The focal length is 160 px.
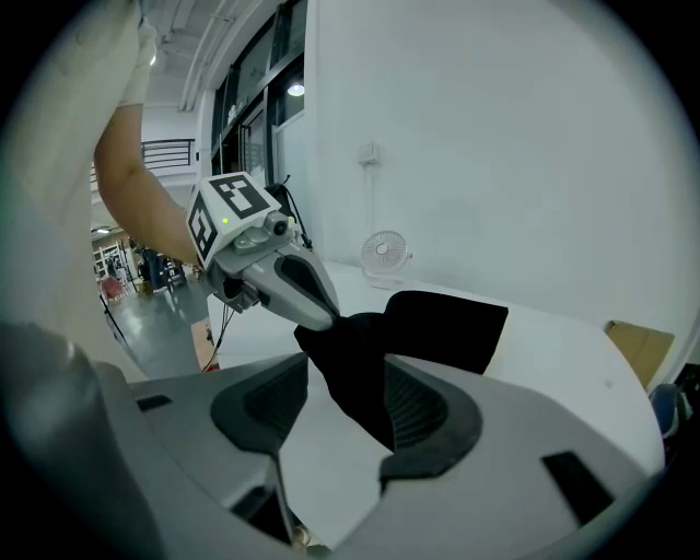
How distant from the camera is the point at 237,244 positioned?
5.44 inches

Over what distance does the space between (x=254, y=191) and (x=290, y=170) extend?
5.222 ft

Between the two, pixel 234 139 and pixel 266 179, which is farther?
pixel 234 139

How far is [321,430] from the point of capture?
14.9cm

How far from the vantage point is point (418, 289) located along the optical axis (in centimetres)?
50.6

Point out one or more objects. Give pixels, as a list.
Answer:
- pinched cloth [438, 327]

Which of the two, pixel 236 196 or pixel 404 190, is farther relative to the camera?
pixel 404 190

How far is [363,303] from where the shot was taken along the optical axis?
1.440 ft

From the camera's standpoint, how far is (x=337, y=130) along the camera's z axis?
25.77 inches

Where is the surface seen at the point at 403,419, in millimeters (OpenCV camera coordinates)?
(30, 76, 69)

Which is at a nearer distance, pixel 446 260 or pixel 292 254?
pixel 292 254

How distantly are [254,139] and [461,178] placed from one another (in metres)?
2.50

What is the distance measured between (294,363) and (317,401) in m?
0.16

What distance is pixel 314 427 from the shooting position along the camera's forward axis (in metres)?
0.15

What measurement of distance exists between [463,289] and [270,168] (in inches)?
76.45

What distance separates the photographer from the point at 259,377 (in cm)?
5.8

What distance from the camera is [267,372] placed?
65 millimetres

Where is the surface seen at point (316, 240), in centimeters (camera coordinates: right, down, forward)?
(-17.8, -21.6, 93.1)
